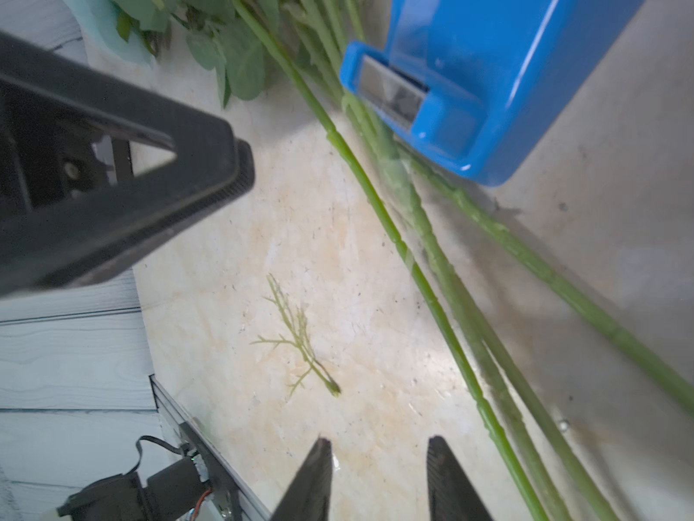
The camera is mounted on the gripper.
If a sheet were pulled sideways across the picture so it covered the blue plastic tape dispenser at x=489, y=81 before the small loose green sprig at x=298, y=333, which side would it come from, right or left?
right
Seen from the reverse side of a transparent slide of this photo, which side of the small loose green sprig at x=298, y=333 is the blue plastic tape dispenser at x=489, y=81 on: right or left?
left
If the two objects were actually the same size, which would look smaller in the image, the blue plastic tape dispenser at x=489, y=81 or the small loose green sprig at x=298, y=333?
the small loose green sprig
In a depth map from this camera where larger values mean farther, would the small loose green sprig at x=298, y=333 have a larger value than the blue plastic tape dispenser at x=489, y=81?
yes
